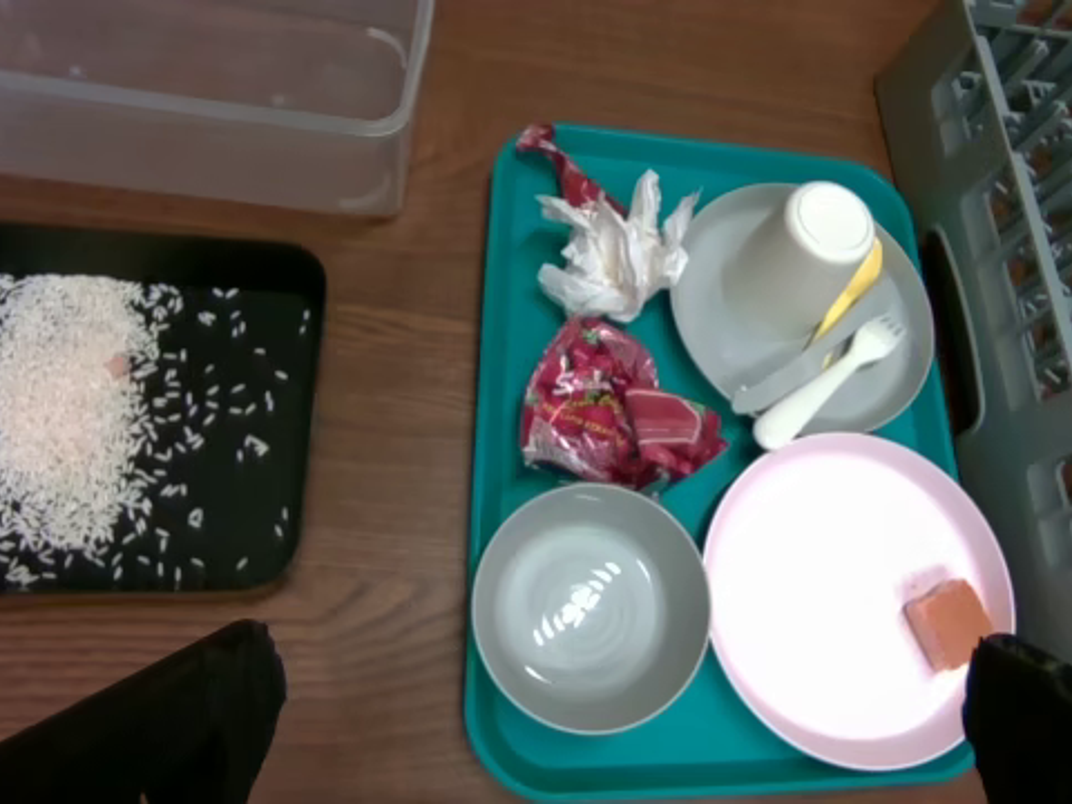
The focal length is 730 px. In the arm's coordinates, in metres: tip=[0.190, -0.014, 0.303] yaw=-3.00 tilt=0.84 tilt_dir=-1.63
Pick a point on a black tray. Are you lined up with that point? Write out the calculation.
Black tray: at (249, 492)
Where the gripper would land, going straight down: (493, 672)
Error right in the picture: about -0.132 m
Error up in the picture: about 0.088 m
Picture right, in the arm's axes = (cos(yaw), sin(yaw)) = (cos(-3.00), sin(-3.00)) = (-0.990, -0.141)
Picture up, in the arm's axes = (-sin(yaw), cos(yaw)) = (0.141, -0.990)
Move = error right * picture right + error up * picture up = -0.132 * (-0.990, -0.141) + 0.088 * (0.141, -0.990) = (0.143, -0.069) m
Target = tip + move = (0.190, -0.014) + (0.143, -0.069) = (0.333, -0.083) m
Distance to move = sqrt(0.143^2 + (-0.069)^2) = 0.159 m
Lined up (within 0.02 m)? 0.159 >= 0.02, so no
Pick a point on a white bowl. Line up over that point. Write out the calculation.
White bowl: at (590, 606)
Where the gripper would land, going straight down: (493, 672)
Error right in the picture: about 0.051 m
Error up in the picture: about 0.035 m
Picture right, in the arm's axes = (cos(yaw), sin(yaw)) = (cos(-3.00), sin(-3.00)) = (-0.990, -0.141)
Picture up, in the arm's axes = (-sin(yaw), cos(yaw)) = (0.141, -0.990)
Move = error right * picture right + error up * picture up = 0.051 * (-0.990, -0.141) + 0.035 * (0.141, -0.990) = (-0.046, -0.042) m
Target = tip + move = (0.190, -0.014) + (-0.046, -0.042) = (0.144, -0.056) m
Distance to move = sqrt((-0.046)^2 + (-0.042)^2) = 0.062 m
Lined up before the move (within 0.02 m)? 0.062 >= 0.02, so no
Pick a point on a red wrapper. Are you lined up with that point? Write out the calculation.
Red wrapper: at (615, 432)
Where the gripper would land, going straight down: (493, 672)
Error right in the picture: about 0.060 m
Error up in the picture: about 0.130 m
Picture right, in the arm's axes = (cos(yaw), sin(yaw)) = (cos(-3.00), sin(-3.00)) = (-0.990, -0.141)
Picture up, in the arm's axes = (-sin(yaw), cos(yaw)) = (0.141, -0.990)
Move = error right * picture right + error up * picture up = 0.060 * (-0.990, -0.141) + 0.130 * (0.141, -0.990) = (-0.041, -0.137) m
Target = tip + move = (0.190, -0.014) + (-0.041, -0.137) = (0.149, -0.151) m
Distance to move = sqrt((-0.041)^2 + (-0.137)^2) = 0.143 m
Lined up (within 0.02 m)? 0.143 >= 0.02, so no
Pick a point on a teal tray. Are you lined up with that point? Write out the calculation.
Teal tray: at (704, 751)
Where the gripper would land, going straight down: (493, 672)
Error right in the picture: about 0.117 m
Error up in the picture: about -0.038 m
Picture right, in the arm's axes = (cos(yaw), sin(yaw)) = (cos(-3.00), sin(-3.00)) = (-0.990, -0.141)
Picture up, in the arm's axes = (-sin(yaw), cos(yaw)) = (0.141, -0.990)
Move = error right * picture right + error up * picture up = 0.117 * (-0.990, -0.141) + (-0.038) * (0.141, -0.990) = (-0.121, 0.021) m
Target = tip + move = (0.190, -0.014) + (-0.121, 0.021) = (0.069, 0.007) m
Distance to move = sqrt((-0.121)^2 + 0.021^2) = 0.123 m
Lined up (within 0.02 m)? 0.123 >= 0.02, so no
